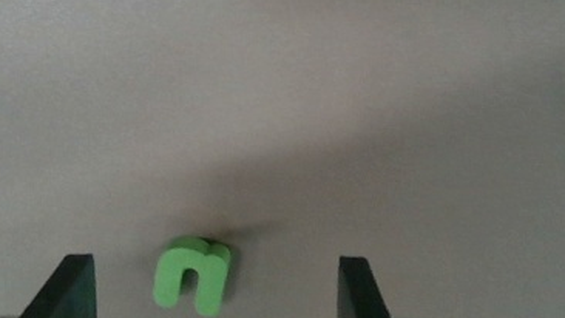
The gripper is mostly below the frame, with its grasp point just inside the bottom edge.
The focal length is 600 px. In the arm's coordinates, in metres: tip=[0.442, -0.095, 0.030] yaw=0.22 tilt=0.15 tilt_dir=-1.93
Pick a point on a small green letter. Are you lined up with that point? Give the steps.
Small green letter: at (215, 281)
Spot straight below the gripper: (231, 234)
Offset right in the image ≈ -0.005 m
Offset up in the image ≈ -0.013 m
Image right, in the arm's axes = (cos(yaw), sin(yaw)) = (cos(0.22), sin(0.22)) = (0.976, 0.218)
Image up, in the arm's axes = (-sin(yaw), cos(yaw)) = (-0.218, 0.976)
Move = offset right × image right + offset up × image up = -0.005 × (0.976, 0.218) + (-0.013) × (-0.218, 0.976) = (-0.002, -0.014) m
Target = tip + move = (0.442, -0.095) + (-0.002, -0.014) = (0.440, -0.109) m
Distance to move = √((-0.002)² + (-0.014)²) = 0.014 m
Lined up (within 0.02 m)? 0.014 < 0.02, so yes
